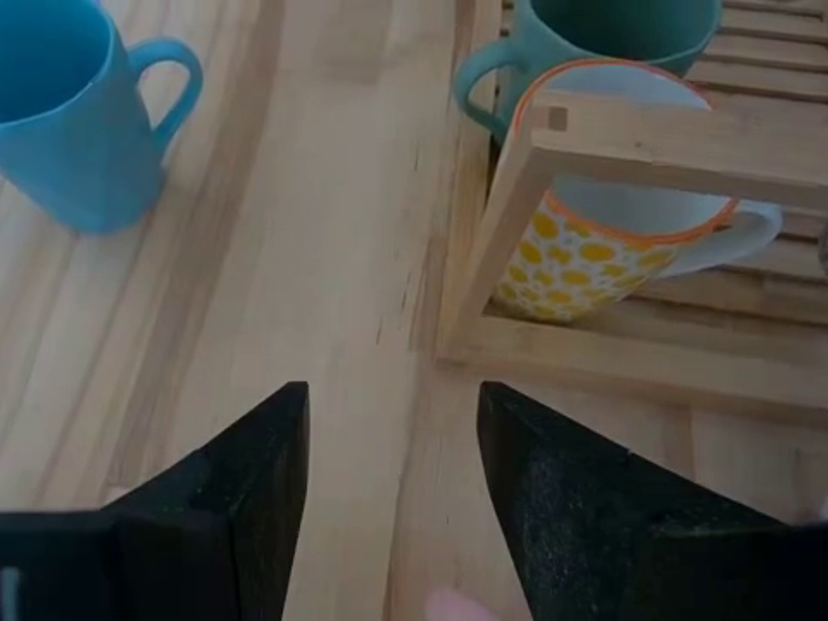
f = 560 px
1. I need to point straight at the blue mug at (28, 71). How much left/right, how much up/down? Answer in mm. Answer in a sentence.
Lining up the fingers on the blue mug at (28, 71) means moving them 179 mm left and 77 mm up.
